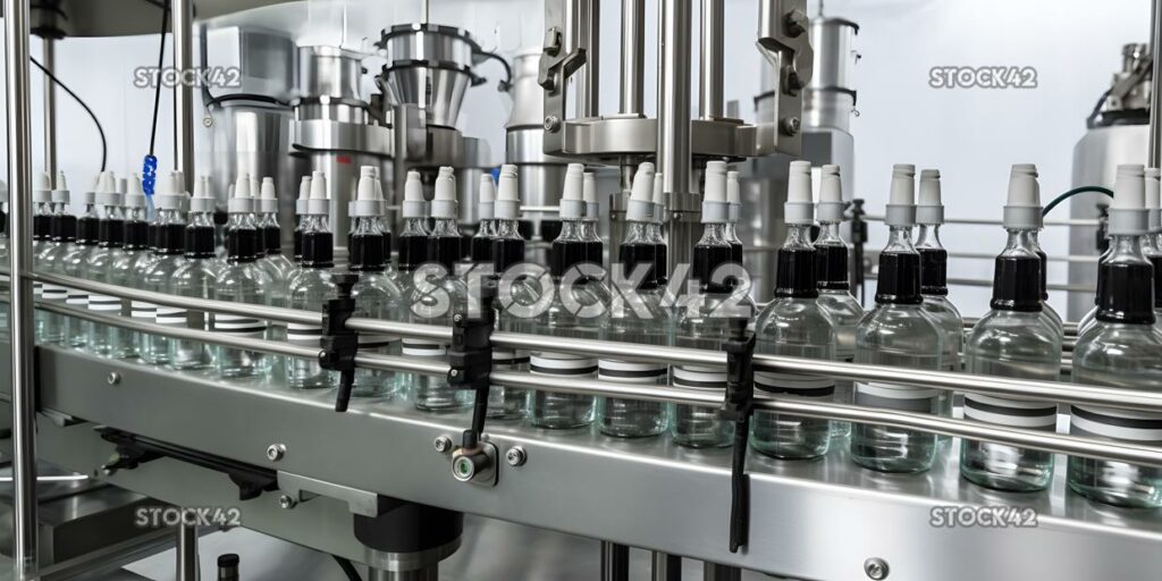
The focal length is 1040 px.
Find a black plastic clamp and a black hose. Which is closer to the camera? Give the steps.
Black plastic clamp: pixel (741, 424), depth: about 46.0 cm
Black hose: pixel (83, 106), depth: about 115.6 cm
Depths: 46.0 < 115.6
Closer to the camera: black plastic clamp
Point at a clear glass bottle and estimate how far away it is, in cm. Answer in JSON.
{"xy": [898, 344], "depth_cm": 50.2}
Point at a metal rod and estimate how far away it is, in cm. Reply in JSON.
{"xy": [183, 300], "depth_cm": 61.2}
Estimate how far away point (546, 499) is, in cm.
51.0
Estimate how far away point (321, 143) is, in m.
1.449
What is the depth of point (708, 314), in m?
0.540
